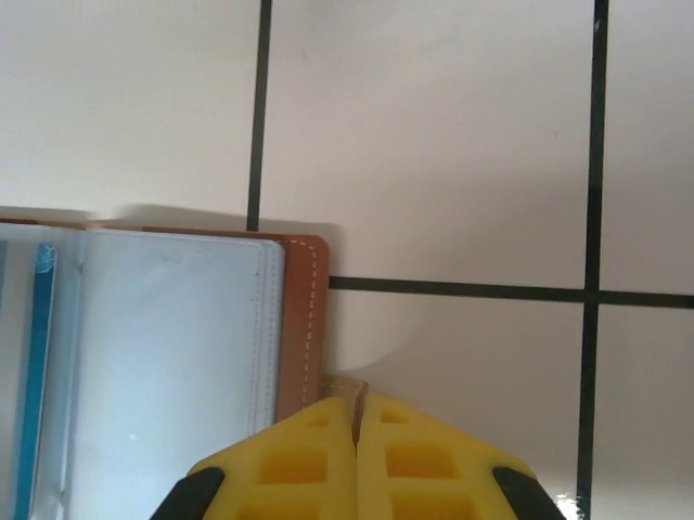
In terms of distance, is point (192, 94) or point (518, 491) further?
point (192, 94)

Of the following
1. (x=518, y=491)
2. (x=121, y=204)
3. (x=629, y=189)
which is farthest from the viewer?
(x=121, y=204)

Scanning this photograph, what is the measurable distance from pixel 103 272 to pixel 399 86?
0.107 meters

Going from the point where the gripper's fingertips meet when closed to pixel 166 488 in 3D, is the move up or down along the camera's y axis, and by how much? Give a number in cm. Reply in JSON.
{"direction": "down", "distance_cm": 3.6}

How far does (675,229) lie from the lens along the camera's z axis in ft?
0.383

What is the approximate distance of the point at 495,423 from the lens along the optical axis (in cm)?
12.2

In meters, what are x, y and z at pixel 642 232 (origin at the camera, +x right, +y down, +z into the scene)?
(0.082, -0.009, 0.118)

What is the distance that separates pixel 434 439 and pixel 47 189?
0.488ft

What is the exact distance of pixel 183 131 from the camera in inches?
5.44

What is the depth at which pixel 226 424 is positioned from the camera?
0.128m

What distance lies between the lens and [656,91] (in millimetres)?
118

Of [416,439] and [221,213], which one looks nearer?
[416,439]

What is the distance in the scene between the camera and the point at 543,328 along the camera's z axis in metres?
0.121

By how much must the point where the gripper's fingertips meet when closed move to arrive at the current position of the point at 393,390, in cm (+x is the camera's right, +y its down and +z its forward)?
(1.2, 0.3, 3.3)

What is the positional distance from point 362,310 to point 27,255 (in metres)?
0.106

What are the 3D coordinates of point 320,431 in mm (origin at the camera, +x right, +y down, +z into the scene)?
(-5, 30, 75)

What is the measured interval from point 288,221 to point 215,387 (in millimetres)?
55

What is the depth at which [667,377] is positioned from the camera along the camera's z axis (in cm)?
11.6

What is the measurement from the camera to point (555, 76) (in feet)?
0.402

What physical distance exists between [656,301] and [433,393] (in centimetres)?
6.7

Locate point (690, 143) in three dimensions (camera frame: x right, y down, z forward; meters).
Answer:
(0.095, -0.033, 0.117)

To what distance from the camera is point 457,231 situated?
12.5 cm

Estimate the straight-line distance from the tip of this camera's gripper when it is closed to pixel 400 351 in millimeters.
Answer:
37

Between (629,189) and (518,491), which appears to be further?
(629,189)

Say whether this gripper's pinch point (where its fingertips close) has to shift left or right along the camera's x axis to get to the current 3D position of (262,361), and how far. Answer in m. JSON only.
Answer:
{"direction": "left", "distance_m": 0.027}

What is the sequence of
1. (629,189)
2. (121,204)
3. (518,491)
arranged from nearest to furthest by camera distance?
(518,491)
(629,189)
(121,204)
